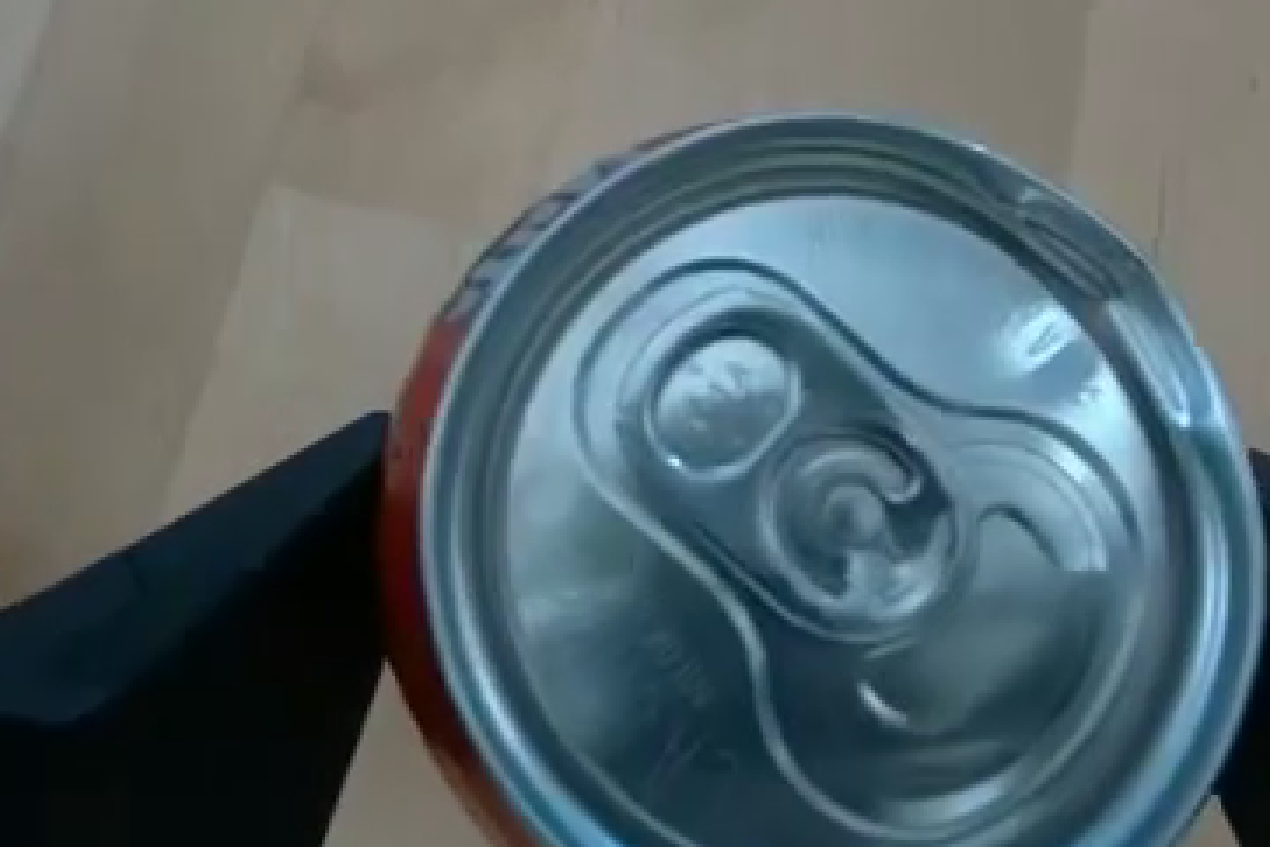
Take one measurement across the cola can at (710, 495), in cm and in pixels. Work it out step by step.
Real size ~ 6.1 cm
Edges: (386, 495), (1254, 495)
Size in pixels = 1254 - 386 = 868 px
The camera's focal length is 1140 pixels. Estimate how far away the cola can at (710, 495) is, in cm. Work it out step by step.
Distance = focal length * real size / size in pixels = 1140 * 6.1 / 868 = 8.0 cm
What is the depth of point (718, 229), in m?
0.082
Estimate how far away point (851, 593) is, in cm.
7.7
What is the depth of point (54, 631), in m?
0.064
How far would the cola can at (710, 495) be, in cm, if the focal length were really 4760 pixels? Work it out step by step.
Distance = focal length * real size / size in pixels = 4760 * 6.1 / 868 = 33.5 cm
